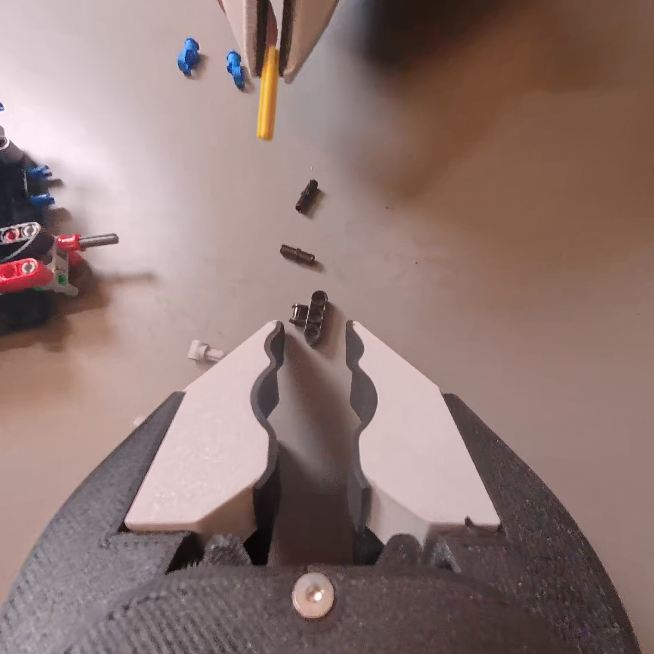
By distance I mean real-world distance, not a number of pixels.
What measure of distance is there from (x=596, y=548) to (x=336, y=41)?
0.270 meters

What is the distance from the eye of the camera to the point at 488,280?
166 millimetres

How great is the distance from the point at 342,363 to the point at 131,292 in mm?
103

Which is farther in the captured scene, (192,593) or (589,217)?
(589,217)

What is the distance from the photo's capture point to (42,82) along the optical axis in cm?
19.1

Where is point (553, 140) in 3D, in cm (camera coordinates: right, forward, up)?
(11.2, 18.8, 9.1)

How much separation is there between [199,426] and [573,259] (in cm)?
17.9

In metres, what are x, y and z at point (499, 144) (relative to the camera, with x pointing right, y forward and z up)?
(0.085, 0.187, 0.089)

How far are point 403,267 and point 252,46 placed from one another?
0.098m

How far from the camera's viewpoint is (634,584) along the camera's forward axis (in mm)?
130

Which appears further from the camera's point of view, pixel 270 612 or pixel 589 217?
pixel 589 217

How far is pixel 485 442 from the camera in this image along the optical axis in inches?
3.12

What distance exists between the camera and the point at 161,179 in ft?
0.580

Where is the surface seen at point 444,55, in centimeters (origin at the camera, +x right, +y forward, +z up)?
(6.1, 20.2, 14.2)

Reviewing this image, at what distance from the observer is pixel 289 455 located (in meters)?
0.141

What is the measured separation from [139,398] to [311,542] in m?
0.095

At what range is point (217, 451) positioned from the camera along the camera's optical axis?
0.243 ft

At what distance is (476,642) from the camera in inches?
1.67

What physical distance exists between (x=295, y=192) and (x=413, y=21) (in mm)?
121

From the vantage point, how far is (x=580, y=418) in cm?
14.8
